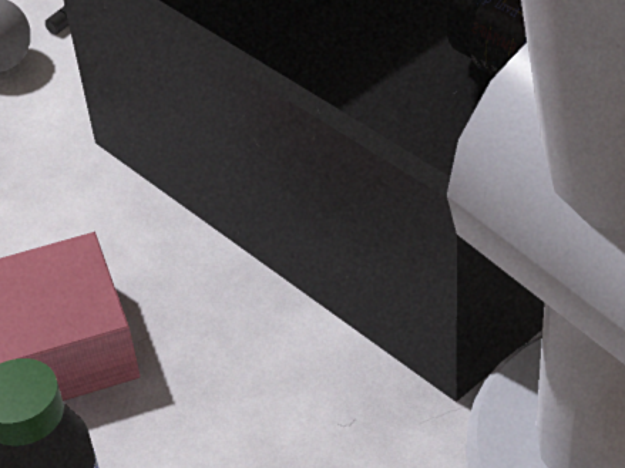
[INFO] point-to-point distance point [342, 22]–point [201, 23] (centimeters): 9.7
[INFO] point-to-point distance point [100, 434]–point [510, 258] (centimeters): 23.3
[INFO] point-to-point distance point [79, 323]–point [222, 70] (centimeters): 12.8
